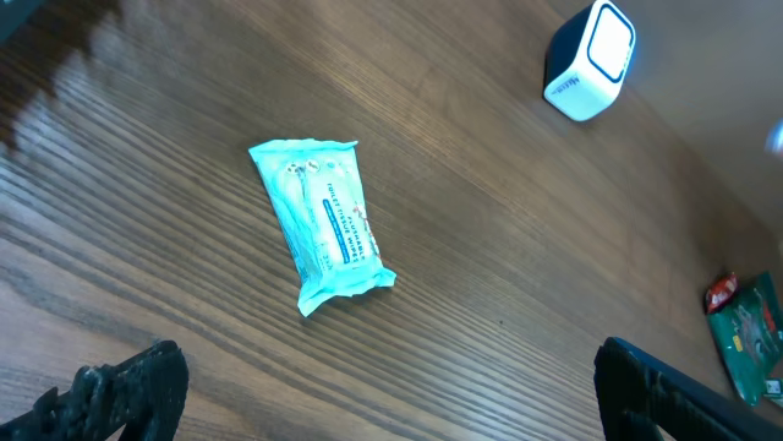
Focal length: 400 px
How far off is the teal wipes pack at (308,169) from the hand's fingertips? 21.0 cm
